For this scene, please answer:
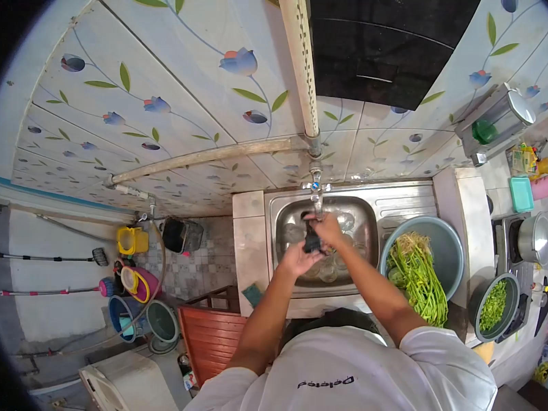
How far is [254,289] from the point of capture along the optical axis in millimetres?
715

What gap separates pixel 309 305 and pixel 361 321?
23.9cm

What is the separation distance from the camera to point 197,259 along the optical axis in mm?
1578

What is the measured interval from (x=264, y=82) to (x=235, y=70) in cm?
4.5

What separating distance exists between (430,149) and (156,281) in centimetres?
193.3

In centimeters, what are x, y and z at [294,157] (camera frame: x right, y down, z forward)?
(5.2, -12.1, 52.6)

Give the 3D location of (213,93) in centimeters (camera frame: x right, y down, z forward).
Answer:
(-9.0, -15.9, 26.1)

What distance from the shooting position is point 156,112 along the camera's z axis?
0.281 meters

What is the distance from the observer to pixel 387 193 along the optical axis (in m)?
0.693

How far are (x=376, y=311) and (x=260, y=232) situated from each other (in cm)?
51.0

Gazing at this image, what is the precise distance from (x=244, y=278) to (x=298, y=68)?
731mm

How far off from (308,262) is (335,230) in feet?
0.409

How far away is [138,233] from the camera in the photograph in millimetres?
1629

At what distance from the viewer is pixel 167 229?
1530 mm

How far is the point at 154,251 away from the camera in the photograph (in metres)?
1.733

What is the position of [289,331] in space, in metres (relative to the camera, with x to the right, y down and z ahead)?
(0.041, 0.409, 0.598)

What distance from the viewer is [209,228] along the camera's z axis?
1.638 metres

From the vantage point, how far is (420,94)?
0.197 m
